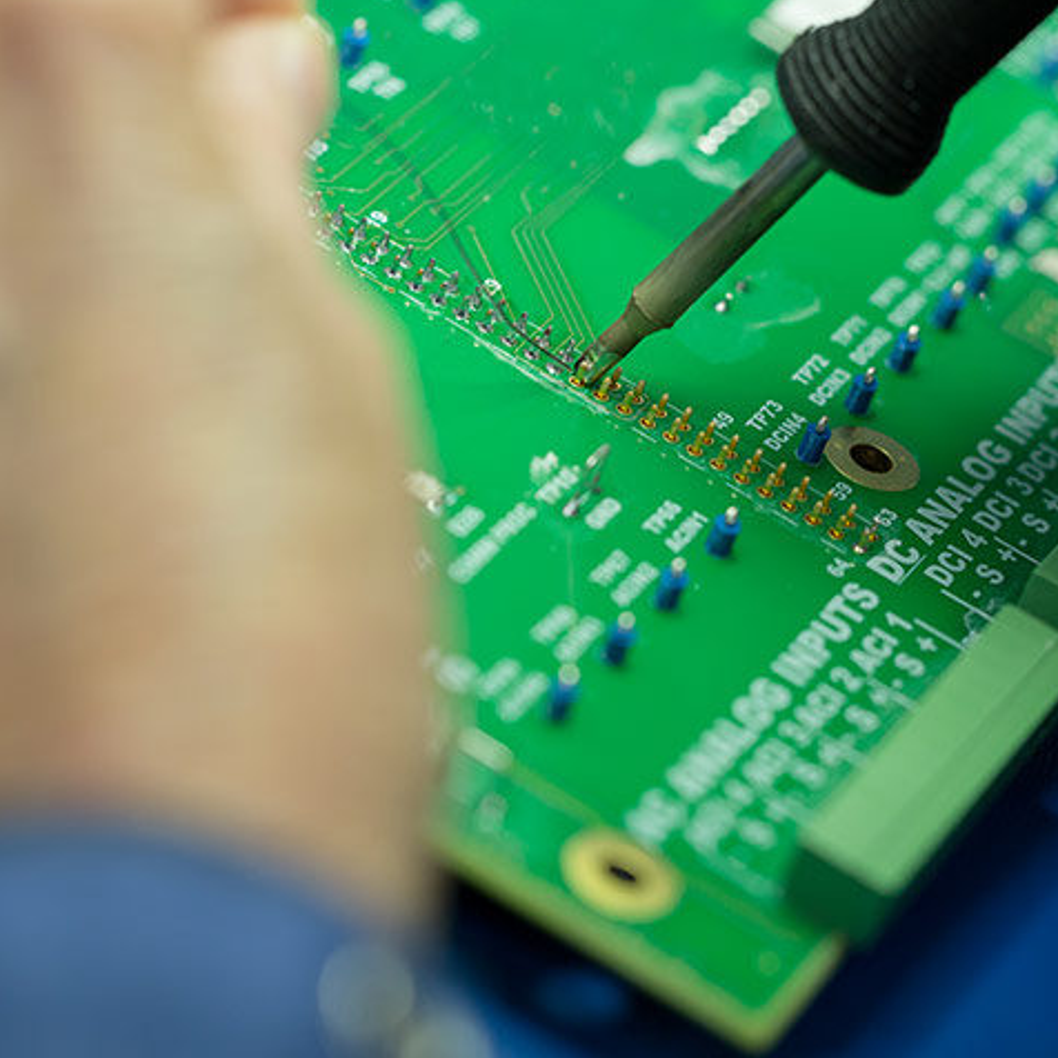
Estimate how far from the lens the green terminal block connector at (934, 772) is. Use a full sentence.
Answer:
Along the camera's viewing axis, the green terminal block connector at (934, 772) is 39.8 centimeters out.
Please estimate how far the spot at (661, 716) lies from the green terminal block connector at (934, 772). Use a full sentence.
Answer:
The direct distance between the spot at (661, 716) and the green terminal block connector at (934, 772) works out to 3.2 centimeters.
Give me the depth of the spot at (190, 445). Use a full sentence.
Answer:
The z-distance from the camera to the spot at (190, 445) is 32.0 centimeters.
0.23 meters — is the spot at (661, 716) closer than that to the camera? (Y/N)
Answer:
N
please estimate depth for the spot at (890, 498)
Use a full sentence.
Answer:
The z-distance from the camera to the spot at (890, 498) is 43.6 centimeters.
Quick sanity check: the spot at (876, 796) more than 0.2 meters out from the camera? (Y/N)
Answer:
Y
